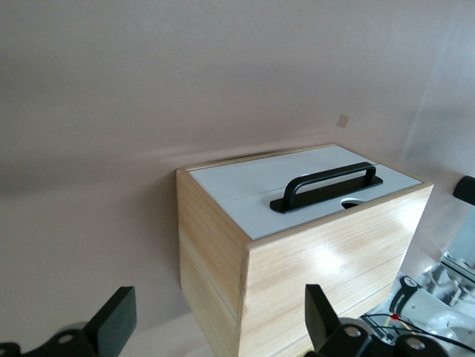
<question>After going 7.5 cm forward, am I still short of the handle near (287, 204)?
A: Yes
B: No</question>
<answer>A</answer>
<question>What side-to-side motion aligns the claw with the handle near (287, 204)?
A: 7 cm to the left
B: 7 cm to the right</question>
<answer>B</answer>
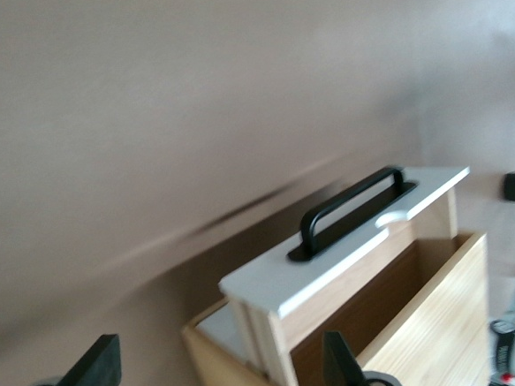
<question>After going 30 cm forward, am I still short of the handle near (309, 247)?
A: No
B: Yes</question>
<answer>A</answer>
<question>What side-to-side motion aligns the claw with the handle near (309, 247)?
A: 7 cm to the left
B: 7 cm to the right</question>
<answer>B</answer>
